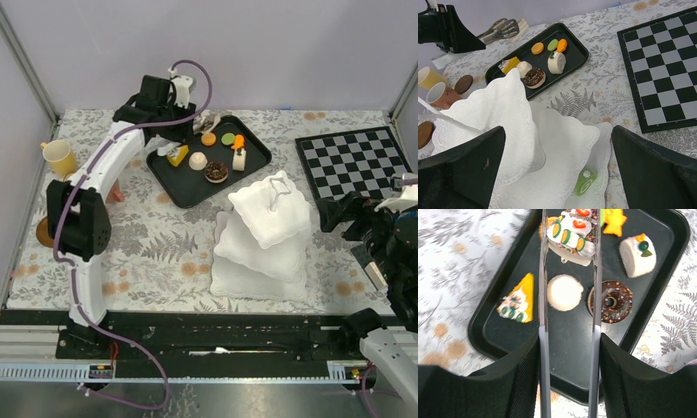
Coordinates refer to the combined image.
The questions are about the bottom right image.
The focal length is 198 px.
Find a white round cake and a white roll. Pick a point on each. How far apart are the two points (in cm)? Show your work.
White round cake: pixel (565, 293), depth: about 29.5 cm
White roll: pixel (638, 254), depth: about 28.5 cm
Offset across the image: about 11.9 cm
Depth offset = 29.5 - 28.5 = 1.0 cm
Straight-line distance = sqrt(offset across the image^2 + depth offset^2) = sqrt(11.9^2 + 1.0^2) = 11.9 cm
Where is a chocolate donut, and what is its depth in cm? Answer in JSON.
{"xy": [612, 302], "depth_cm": 31.6}
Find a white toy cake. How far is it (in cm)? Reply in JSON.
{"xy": [571, 232], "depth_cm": 16.5}
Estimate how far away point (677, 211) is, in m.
0.314
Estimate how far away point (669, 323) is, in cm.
33.9
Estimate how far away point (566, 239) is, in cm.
16.3
